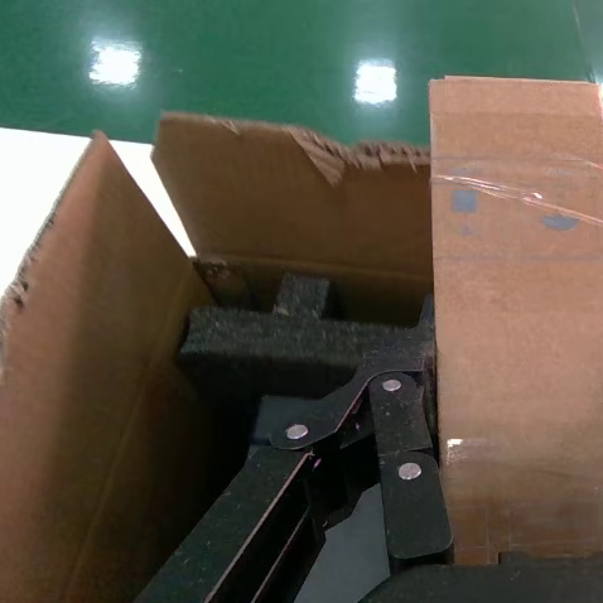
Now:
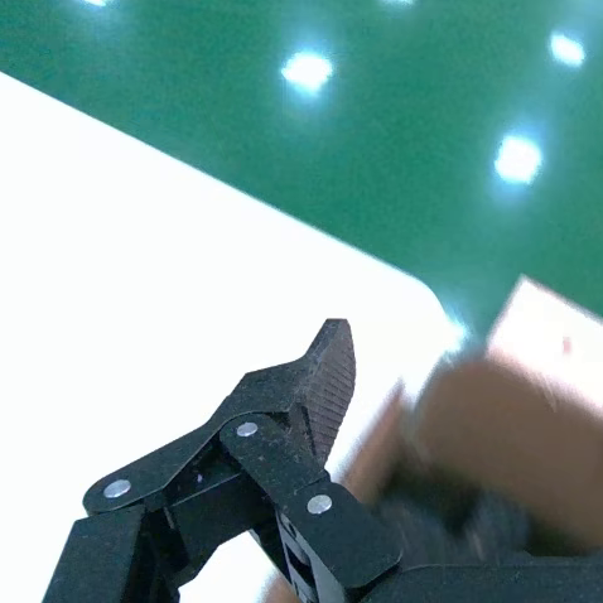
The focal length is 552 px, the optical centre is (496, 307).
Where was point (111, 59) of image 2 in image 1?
out of view
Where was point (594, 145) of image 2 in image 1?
out of view
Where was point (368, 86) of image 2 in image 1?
out of view
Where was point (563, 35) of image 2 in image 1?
out of view
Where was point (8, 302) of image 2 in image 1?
out of view
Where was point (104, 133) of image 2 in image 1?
out of view
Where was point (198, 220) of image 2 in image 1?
out of view
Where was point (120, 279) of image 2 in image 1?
out of view
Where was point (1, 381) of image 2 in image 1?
out of view
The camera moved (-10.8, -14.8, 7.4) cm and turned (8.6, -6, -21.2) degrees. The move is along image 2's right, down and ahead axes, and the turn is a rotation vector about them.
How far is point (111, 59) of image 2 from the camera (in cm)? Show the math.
Match in image 1: out of view, so can't triangulate
Depth: about 57.8 cm
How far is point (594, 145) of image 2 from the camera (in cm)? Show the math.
Match in image 1: out of view, so can't triangulate
Depth: about 69.1 cm
